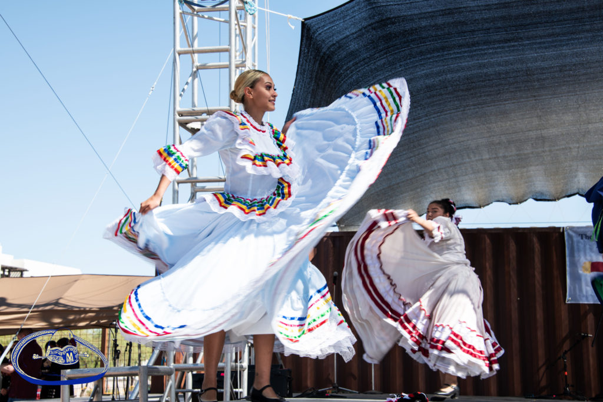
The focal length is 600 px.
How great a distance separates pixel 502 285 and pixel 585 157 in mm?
1553

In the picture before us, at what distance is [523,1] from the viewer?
13.5ft

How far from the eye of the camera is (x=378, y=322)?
3.51 m

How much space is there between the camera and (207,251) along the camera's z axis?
2352mm

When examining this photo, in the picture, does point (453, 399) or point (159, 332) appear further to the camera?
point (453, 399)

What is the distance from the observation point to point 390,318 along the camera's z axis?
3518mm

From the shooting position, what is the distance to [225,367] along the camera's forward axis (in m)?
3.47

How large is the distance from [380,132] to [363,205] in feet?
10.6

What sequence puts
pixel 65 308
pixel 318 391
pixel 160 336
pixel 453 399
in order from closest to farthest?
1. pixel 160 336
2. pixel 453 399
3. pixel 318 391
4. pixel 65 308

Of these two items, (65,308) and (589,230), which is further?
(65,308)

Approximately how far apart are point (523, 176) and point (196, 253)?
4005mm

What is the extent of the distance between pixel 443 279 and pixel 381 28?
199 cm

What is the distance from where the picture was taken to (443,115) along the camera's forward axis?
5148mm

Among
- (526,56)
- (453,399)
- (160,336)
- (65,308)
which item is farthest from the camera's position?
(65,308)

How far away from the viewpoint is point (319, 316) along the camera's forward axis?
8.27 ft

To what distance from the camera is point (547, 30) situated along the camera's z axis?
425cm

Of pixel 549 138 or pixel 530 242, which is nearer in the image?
pixel 549 138

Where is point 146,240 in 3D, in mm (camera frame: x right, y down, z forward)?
(-634, 162, 2469)

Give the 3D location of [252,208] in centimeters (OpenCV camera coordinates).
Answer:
(-20, 3, 249)

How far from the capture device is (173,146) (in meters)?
2.47

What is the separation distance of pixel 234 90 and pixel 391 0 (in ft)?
6.54

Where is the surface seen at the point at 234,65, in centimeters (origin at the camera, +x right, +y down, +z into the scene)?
(-61, -123, 549)

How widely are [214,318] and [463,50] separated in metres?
3.26
